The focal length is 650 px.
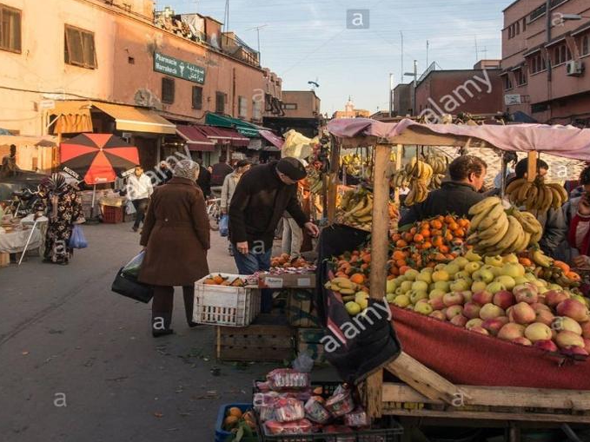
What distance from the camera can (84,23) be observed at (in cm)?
2300

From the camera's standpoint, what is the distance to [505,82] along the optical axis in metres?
45.3

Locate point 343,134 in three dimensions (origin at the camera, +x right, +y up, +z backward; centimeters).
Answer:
(35, 62, -467)

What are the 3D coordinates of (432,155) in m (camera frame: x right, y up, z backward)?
(2.07, 1.00, -10.01)

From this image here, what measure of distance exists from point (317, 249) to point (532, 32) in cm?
3590

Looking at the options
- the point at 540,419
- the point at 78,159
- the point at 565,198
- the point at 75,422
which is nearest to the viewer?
the point at 540,419

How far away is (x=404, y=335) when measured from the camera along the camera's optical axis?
3963 mm

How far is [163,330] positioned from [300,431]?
3.85 meters

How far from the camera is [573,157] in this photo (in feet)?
12.7

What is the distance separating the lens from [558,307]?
13.8ft

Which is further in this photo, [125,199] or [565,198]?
[125,199]

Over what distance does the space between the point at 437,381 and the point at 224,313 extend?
2938 millimetres

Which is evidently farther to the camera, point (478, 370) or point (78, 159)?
point (78, 159)

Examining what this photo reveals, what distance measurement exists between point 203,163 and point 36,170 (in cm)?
1473

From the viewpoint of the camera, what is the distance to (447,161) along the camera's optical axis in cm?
1009

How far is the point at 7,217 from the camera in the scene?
42.2ft

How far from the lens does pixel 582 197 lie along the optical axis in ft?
20.6

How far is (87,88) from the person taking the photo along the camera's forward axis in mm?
23243

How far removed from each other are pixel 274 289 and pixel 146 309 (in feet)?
9.25

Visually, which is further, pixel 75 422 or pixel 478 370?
pixel 75 422

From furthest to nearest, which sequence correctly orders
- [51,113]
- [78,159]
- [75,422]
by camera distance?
[51,113] → [78,159] → [75,422]

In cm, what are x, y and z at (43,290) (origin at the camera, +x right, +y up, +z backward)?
(-390, -108, -983)

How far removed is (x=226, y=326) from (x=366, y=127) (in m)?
2.86
